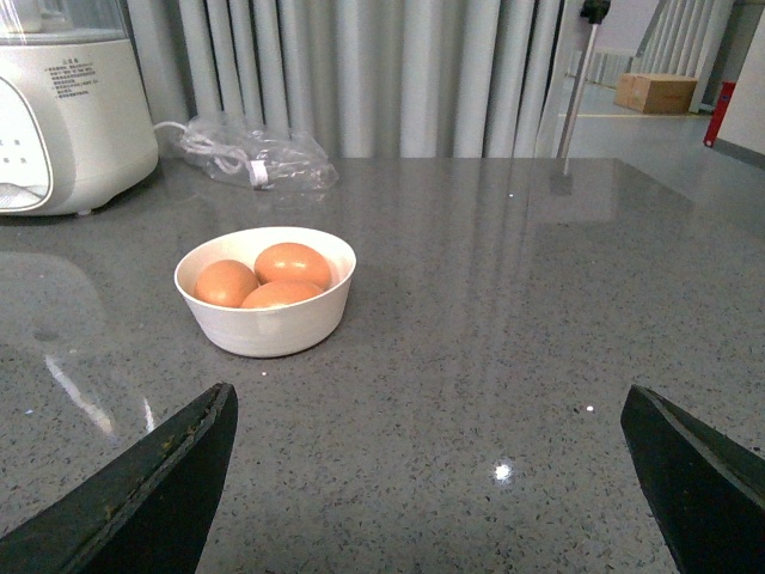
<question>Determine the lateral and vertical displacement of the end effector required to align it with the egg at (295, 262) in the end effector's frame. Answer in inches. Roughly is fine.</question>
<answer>You'd move 3 in left and 3 in down.</answer>
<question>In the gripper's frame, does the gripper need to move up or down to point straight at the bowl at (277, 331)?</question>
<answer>You'd move down.</answer>
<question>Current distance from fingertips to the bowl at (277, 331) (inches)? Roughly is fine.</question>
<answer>Estimated at 8 in.</answer>
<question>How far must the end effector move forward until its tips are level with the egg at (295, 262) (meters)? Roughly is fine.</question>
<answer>About 0.23 m along the axis.</answer>
